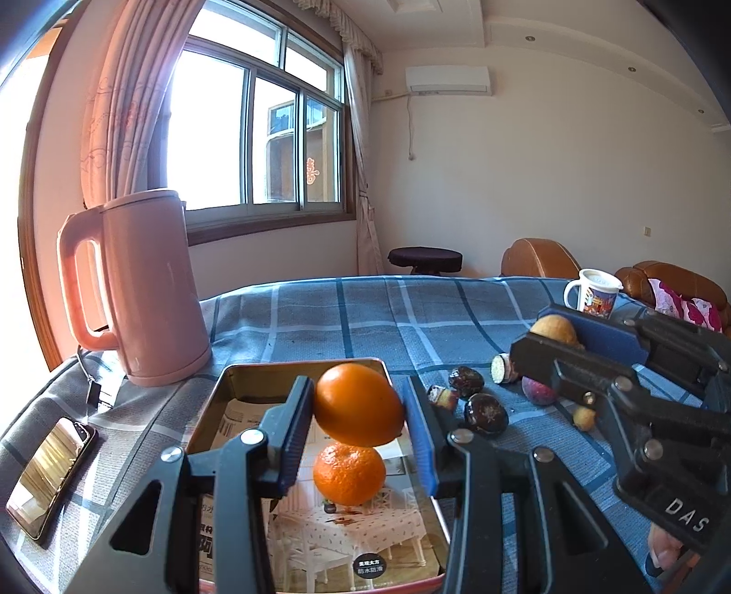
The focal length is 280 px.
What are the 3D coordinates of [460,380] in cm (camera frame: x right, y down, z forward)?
(10.2, 6.7, 25.8)

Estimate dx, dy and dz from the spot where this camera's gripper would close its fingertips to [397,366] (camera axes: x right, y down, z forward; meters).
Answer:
(0.048, 0.029, 0.194)

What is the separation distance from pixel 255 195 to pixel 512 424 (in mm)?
1605

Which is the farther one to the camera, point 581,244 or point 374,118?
point 374,118

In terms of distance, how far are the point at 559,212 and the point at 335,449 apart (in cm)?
267.3

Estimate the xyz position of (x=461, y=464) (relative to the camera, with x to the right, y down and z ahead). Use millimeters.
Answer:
(30, 44, 68)

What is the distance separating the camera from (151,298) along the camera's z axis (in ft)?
0.84

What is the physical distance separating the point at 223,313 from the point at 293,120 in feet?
5.80

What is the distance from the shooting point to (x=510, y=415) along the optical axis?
22.6 centimetres

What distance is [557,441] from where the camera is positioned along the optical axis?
7.24 inches

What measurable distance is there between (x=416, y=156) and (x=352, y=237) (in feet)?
3.25

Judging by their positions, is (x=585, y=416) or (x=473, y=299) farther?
(x=473, y=299)

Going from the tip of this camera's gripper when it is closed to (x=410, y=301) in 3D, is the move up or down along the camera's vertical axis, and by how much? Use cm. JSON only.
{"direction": "up", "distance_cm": 5.2}

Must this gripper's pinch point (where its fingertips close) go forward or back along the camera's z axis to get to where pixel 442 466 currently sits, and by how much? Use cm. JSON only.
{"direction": "back", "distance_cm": 6.2}

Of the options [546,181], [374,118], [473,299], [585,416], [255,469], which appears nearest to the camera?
[255,469]

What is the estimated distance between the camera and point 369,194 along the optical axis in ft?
7.92

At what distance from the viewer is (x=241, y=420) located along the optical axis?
0.751 feet

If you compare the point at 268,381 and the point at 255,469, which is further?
the point at 268,381

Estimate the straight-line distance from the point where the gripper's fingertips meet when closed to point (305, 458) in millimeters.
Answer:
110

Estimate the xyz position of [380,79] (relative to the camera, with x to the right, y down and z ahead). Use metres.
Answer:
(0.230, -2.314, 2.047)

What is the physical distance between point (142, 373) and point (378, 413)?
12.33 inches

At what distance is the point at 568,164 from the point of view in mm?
1683

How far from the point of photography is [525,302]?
454 millimetres

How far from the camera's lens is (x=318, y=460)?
0.16 meters

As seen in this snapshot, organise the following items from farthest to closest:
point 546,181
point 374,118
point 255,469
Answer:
point 374,118 > point 546,181 > point 255,469

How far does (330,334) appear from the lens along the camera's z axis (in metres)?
0.39

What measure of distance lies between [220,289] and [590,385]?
4.387ft
